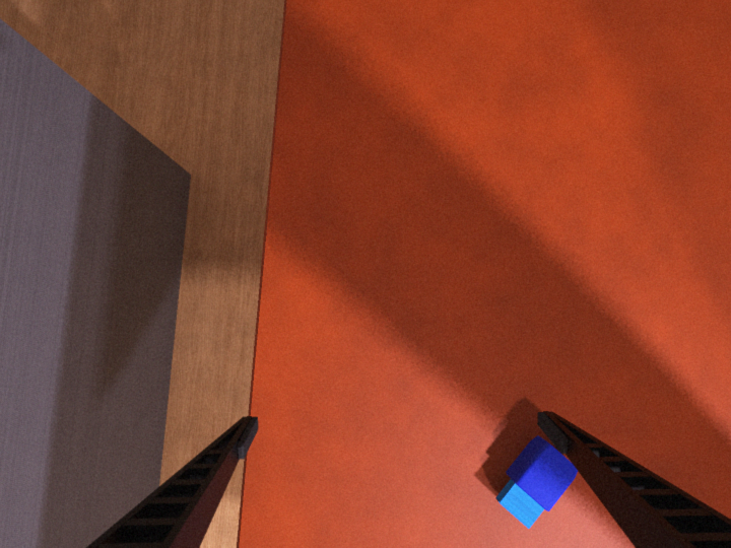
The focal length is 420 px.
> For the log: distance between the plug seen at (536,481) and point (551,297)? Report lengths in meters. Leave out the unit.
0.114
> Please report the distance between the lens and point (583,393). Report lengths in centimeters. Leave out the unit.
27.2
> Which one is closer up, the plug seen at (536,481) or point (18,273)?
plug seen at (536,481)
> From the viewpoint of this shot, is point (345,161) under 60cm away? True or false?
True
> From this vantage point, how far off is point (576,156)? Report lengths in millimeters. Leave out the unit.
282
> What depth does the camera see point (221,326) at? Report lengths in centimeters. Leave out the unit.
95.9
